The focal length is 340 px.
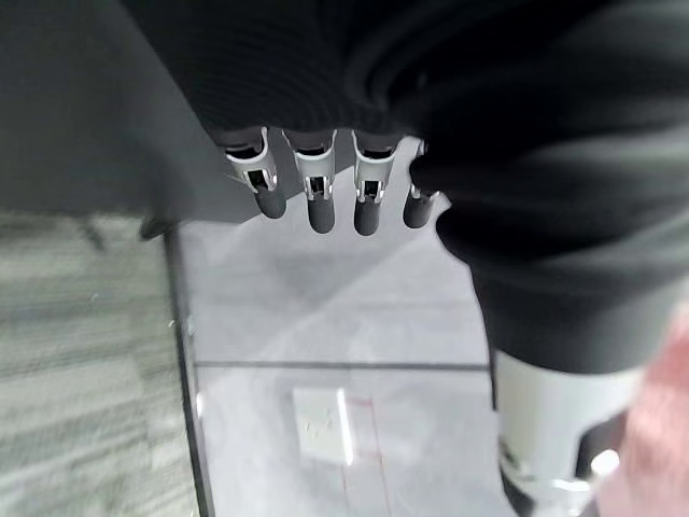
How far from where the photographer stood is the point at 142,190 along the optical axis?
355mm

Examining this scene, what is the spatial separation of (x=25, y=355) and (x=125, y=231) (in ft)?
0.85

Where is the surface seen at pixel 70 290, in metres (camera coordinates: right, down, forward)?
(-0.480, 0.021, 0.575)

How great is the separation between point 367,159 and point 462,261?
0.09 meters

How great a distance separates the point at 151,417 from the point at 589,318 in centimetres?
75.7

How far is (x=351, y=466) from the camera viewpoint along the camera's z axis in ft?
1.43

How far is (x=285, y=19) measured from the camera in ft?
0.18

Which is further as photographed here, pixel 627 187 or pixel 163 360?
pixel 163 360

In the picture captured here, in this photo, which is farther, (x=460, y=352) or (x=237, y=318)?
(x=237, y=318)

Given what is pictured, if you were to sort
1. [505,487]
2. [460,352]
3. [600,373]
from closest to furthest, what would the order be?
[600,373] < [505,487] < [460,352]

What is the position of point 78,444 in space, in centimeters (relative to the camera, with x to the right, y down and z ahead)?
(-45.0, 27.4, 55.2)

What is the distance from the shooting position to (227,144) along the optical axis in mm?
109

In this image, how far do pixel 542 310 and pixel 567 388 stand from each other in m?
0.02

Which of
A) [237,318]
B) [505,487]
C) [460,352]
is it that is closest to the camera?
[505,487]

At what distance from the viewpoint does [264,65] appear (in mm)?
66

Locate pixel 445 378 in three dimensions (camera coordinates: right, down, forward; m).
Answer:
(0.096, 0.104, 0.349)

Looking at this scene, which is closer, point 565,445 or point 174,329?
point 565,445

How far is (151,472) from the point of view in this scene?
0.62m

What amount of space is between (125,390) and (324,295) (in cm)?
44.3

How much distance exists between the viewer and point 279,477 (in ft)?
1.74

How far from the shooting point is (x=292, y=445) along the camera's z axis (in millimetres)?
507

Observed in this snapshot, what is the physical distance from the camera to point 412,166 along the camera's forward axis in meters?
0.07

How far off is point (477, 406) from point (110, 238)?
2.219 feet
